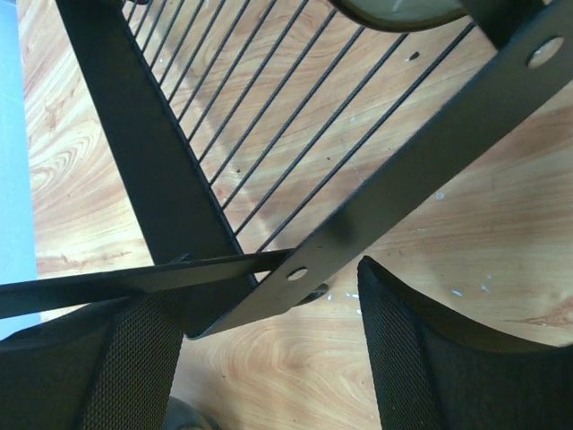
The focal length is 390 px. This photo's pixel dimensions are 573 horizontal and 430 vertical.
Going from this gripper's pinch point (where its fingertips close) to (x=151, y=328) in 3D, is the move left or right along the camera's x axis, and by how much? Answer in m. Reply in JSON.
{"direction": "left", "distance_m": 0.032}

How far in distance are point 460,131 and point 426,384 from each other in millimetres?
64

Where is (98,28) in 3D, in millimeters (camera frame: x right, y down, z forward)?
(-128, -127, 261)

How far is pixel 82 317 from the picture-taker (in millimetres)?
87

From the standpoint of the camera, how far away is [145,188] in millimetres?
207

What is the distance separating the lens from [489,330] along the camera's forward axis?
0.080 m

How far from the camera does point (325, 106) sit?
19.7cm

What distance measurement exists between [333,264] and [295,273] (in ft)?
0.061

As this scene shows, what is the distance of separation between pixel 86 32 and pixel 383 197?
244 millimetres

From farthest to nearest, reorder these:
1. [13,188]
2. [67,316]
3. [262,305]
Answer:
[13,188] → [262,305] → [67,316]

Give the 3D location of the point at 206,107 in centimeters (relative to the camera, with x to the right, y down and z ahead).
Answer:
(-5.3, -7.1, 25.7)

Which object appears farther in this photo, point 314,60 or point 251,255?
point 314,60

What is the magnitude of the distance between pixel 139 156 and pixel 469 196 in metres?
0.170

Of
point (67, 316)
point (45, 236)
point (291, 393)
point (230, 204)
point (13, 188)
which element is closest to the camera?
point (67, 316)

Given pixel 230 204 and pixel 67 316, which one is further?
pixel 230 204

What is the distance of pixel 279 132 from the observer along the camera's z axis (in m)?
0.215

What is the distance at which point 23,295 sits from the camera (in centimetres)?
7.8

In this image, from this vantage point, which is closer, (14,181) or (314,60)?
(314,60)

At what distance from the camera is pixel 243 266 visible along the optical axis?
0.433 ft

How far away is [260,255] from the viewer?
13.5 cm

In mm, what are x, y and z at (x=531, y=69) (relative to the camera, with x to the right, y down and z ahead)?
(58, -35, 90)

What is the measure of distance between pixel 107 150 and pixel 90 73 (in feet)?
0.474

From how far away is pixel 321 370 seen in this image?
0.202 m

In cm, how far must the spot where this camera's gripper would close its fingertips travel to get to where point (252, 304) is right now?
1.8

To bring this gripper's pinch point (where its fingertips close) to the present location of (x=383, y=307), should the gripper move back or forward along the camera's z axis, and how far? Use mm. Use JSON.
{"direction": "back", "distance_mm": 42}

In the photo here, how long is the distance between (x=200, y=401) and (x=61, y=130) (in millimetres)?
354

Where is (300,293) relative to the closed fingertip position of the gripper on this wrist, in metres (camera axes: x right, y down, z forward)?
(0.010, 0.015, 0.017)
